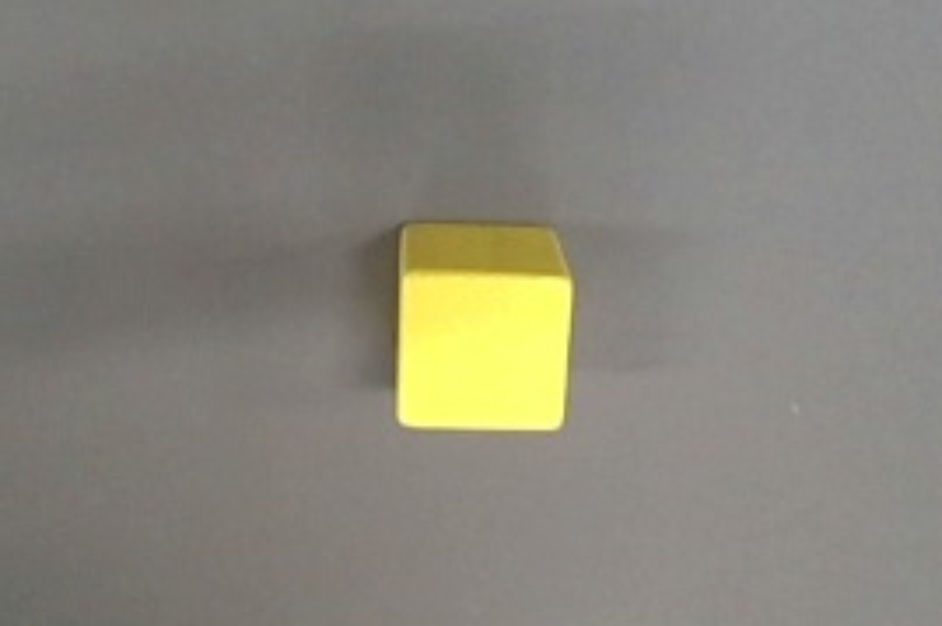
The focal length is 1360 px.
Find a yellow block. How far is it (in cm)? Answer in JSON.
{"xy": [485, 323], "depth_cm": 39.1}
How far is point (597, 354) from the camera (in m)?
0.447
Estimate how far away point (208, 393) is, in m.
0.447
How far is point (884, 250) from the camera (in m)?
0.438
